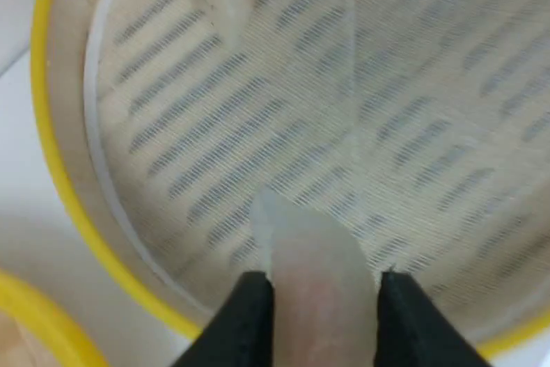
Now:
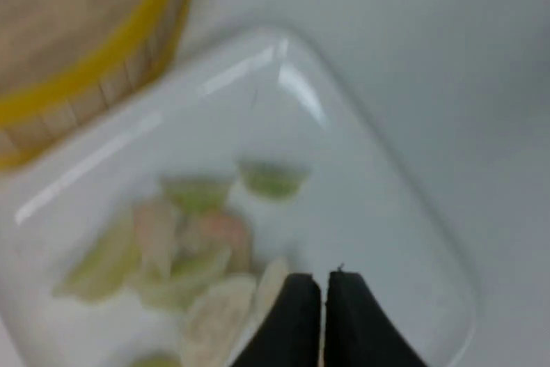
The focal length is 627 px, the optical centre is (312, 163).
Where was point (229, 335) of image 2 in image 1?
out of view
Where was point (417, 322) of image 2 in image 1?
out of view
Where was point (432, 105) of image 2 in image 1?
out of view
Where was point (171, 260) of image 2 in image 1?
out of view
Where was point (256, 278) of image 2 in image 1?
out of view
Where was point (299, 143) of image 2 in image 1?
out of view
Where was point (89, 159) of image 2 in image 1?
out of view
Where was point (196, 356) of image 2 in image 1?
out of view
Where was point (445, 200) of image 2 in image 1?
out of view
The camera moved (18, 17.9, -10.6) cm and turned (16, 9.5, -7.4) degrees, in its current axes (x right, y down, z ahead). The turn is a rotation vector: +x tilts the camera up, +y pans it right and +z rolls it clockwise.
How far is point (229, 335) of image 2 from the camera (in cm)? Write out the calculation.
Same point in image 1: out of view, so can't triangulate
Estimated depth ≈ 35.9 cm
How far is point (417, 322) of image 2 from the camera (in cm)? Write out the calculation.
Same point in image 1: out of view, so can't triangulate
Estimated depth ≈ 39.4 cm
